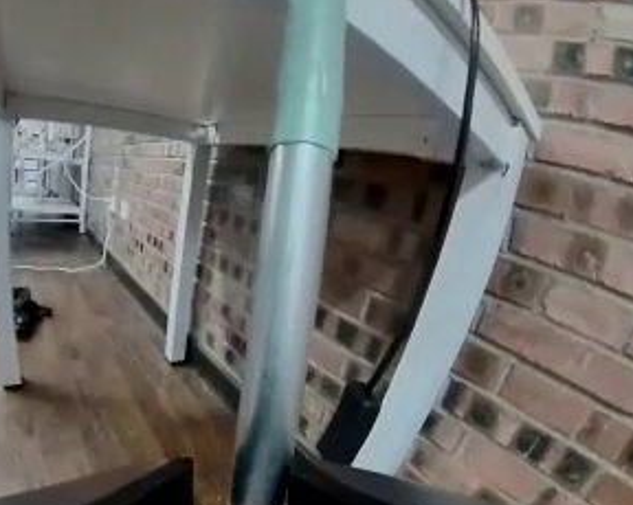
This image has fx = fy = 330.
How far does the camera sit from the point at (x=412, y=394) (mm)? It's roughly 403 mm from the lens.
Please compare the point at (x=372, y=64) and the point at (x=110, y=304) and say which is nearer to the camera. That would be the point at (x=372, y=64).
i need the depth for the point at (x=407, y=20)
(Unit: mm) Estimated at 172 mm.
The point at (x=170, y=255) or the point at (x=407, y=391): which one is farther away from the camera? I'd go with the point at (x=170, y=255).
What depth does the camera see the point at (x=460, y=328) at (mm)? I'd estimate 386 mm.
